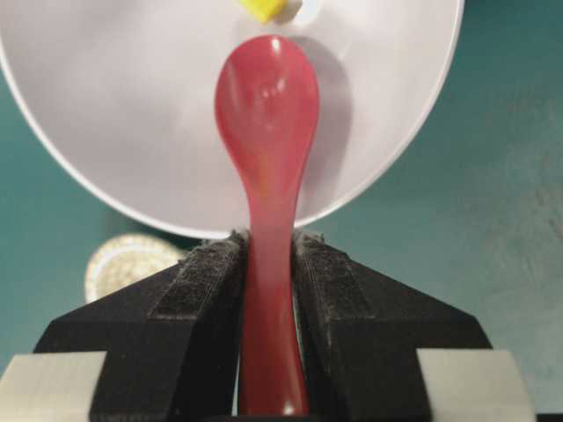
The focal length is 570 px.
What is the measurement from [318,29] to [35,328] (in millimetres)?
229

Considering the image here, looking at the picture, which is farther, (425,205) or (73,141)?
(425,205)

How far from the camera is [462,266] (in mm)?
244

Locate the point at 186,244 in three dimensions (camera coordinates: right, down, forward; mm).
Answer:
(-43, 12, 272)

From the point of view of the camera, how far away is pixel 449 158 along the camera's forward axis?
0.23 metres

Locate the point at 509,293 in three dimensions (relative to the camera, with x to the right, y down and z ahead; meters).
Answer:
(0.099, 0.031, 0.243)

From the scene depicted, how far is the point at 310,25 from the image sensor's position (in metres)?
0.21

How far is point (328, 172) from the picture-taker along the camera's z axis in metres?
0.19

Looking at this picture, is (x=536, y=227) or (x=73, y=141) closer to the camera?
(x=73, y=141)

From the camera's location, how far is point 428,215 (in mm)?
240

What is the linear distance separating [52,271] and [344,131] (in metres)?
0.19

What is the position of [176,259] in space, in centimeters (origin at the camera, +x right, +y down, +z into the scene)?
(-4.3, 1.7, 24.5)

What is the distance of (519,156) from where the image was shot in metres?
0.22

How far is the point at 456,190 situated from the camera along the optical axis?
233mm

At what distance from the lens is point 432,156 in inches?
9.09

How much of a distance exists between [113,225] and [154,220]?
9.3 cm

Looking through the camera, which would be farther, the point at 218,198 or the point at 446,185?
the point at 446,185

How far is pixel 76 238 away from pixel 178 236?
0.190 feet

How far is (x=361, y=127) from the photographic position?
0.19 meters

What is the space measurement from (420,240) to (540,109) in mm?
70

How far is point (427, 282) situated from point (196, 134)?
119 millimetres
